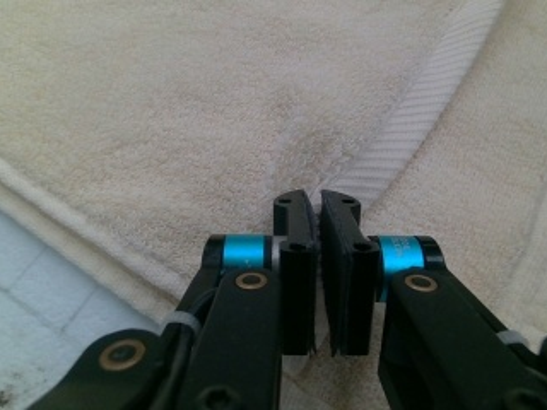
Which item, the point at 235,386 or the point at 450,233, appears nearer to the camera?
the point at 235,386

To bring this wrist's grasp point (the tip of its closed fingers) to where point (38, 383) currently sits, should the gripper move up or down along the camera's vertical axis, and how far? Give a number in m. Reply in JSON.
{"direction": "down", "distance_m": 0.042}

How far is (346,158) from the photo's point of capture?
0.392 ft

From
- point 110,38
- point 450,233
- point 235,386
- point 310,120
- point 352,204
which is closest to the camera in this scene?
point 235,386

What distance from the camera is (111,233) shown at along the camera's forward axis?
122 millimetres

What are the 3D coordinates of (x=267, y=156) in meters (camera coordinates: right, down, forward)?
(-0.002, -0.017, 0.131)

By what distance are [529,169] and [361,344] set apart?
0.093 m

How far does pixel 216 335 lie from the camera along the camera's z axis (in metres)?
0.057

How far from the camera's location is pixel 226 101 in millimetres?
145

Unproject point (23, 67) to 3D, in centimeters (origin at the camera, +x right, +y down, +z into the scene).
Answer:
(-10.7, -5.9, 15.8)

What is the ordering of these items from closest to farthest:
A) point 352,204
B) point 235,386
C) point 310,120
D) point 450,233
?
point 235,386, point 352,204, point 450,233, point 310,120

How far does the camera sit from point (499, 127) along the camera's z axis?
135 mm

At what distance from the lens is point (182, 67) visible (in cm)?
15.5

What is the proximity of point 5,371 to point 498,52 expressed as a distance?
0.207m

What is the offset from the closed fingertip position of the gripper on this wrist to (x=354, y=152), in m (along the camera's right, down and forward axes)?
(0.016, -0.025, 0.009)

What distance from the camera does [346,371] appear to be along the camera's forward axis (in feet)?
0.283

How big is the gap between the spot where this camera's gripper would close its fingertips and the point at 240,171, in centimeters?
3.4

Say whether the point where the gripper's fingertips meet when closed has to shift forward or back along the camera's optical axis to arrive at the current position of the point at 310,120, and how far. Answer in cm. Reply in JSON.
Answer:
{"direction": "forward", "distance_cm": 2.5}

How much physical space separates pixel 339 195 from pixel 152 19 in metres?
0.130

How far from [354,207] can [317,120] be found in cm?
5.6

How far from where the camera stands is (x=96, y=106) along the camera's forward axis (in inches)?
5.78

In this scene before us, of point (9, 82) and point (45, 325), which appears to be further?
point (9, 82)

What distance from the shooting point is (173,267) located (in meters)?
0.116

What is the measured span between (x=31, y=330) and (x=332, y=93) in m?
0.129

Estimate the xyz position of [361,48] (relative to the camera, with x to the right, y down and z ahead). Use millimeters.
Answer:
(37, -66, 155)

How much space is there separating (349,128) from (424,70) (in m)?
0.044

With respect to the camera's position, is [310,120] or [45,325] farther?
[310,120]
